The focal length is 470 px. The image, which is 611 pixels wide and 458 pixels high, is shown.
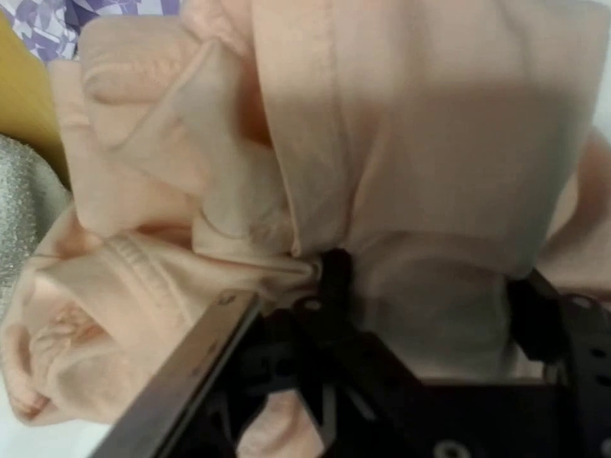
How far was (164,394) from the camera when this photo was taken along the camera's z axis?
0.296 feet

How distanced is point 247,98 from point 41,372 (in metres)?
0.113

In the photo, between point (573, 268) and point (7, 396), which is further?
point (7, 396)

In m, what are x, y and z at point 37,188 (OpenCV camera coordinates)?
(-0.164, -0.025, 0.302)

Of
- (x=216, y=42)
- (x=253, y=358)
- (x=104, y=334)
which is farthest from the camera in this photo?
(x=104, y=334)

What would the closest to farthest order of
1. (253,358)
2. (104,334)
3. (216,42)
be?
(253,358), (216,42), (104,334)

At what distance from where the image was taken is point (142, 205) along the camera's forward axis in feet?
0.524

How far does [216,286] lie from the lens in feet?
0.485

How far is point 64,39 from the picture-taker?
289 mm

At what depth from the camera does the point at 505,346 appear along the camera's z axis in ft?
0.452

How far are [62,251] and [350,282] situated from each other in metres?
0.102

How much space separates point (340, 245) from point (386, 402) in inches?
2.82

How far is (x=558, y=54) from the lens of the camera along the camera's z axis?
11.5 cm

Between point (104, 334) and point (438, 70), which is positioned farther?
point (104, 334)

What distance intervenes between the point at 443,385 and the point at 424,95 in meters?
0.073

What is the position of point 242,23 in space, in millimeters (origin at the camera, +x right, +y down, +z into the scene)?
(-18, -58, 133)

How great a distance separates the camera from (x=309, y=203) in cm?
13.7

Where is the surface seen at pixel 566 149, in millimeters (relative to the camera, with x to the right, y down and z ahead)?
(70, -21, 121)

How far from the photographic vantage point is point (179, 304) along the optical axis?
0.481 feet

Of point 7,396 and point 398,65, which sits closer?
point 398,65

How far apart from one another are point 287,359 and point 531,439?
0.058 m

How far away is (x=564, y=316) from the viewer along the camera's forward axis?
0.116m

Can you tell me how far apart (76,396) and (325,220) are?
0.329 ft
